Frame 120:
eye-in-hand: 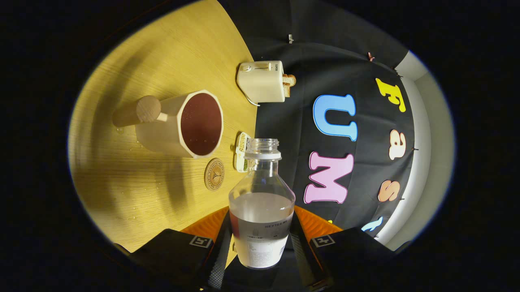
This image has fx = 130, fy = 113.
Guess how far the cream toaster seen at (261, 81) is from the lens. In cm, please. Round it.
approximately 38 centimeters
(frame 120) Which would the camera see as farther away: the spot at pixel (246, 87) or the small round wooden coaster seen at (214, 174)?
the spot at pixel (246, 87)
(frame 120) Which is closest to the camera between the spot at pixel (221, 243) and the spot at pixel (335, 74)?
the spot at pixel (221, 243)
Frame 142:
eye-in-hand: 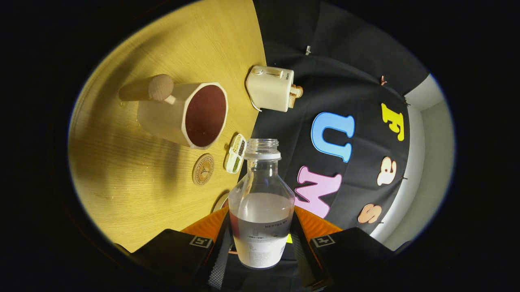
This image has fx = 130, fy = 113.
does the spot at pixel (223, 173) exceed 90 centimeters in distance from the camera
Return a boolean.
false
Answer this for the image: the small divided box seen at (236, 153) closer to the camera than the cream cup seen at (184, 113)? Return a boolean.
false
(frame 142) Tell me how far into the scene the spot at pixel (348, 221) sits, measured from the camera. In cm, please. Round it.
approximately 68 centimeters
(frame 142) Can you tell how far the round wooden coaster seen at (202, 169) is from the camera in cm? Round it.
approximately 28 centimeters
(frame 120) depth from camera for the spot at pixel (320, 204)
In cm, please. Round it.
approximately 72 centimeters
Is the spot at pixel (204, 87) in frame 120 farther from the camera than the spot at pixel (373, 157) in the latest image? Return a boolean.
false
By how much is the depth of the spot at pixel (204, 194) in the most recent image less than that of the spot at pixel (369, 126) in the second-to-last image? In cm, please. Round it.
37 centimeters
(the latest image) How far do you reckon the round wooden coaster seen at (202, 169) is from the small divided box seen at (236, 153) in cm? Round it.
approximately 18 centimeters
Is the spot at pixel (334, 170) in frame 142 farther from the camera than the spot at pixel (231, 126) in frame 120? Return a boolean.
true
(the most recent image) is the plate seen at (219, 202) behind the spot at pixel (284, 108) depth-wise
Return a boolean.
false
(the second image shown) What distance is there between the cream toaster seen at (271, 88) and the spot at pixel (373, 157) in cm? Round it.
approximately 87 centimeters
